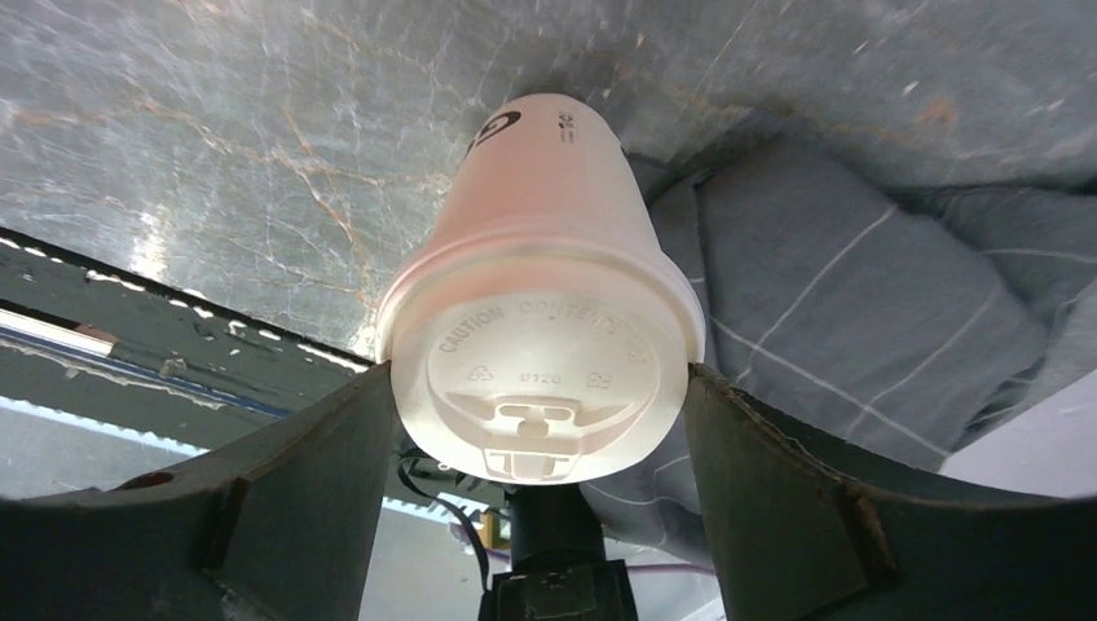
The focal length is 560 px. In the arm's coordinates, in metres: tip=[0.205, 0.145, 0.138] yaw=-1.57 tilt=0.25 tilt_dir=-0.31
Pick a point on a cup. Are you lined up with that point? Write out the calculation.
Cup: at (543, 349)
Where the gripper would land: (539, 375)
Offset right in the picture ≈ 0.001 m
Offset up in the picture ≈ 0.017 m
Picture right, in the arm's axes = (cos(yaw), sin(yaw)) = (cos(-1.57), sin(-1.57)) = (0.001, -1.000)
Picture up, in the arm's axes = (-sin(yaw), cos(yaw)) = (1.000, 0.001)
Move = offset right × picture right + offset up × picture up = 0.001 × (0.001, -1.000) + 0.017 × (1.000, 0.001) = (0.017, -0.001) m
Target = tip + move = (0.205, 0.145) + (0.017, -0.001) = (0.222, 0.144) m
Length of the move = √(0.017² + (-0.001)²) = 0.017 m
Lined up (within 0.02 m)? 0.017 < 0.02, so yes
